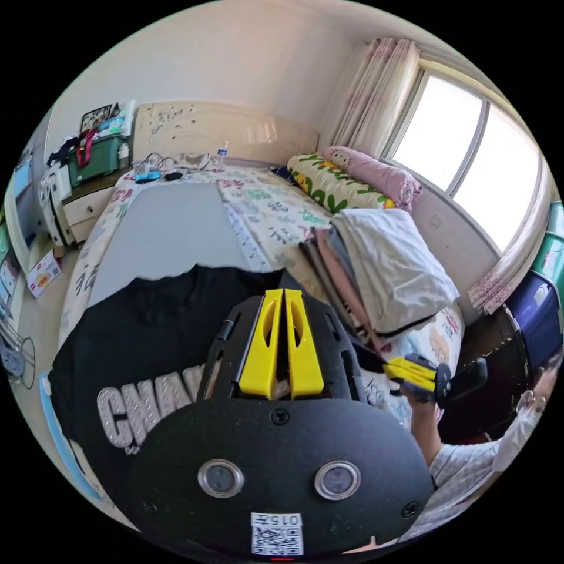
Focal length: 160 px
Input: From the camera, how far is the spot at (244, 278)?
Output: 39.6 cm.
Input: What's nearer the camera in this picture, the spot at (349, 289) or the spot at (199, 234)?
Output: The spot at (349, 289).
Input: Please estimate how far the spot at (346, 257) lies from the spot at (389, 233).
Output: 14.0 cm.
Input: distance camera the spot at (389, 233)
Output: 38.6 cm.
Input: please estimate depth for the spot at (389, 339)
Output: 34.4 cm.
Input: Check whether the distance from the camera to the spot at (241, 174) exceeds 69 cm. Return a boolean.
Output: True
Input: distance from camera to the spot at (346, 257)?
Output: 43.0 cm.
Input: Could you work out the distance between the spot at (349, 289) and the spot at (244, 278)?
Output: 27.0 cm.
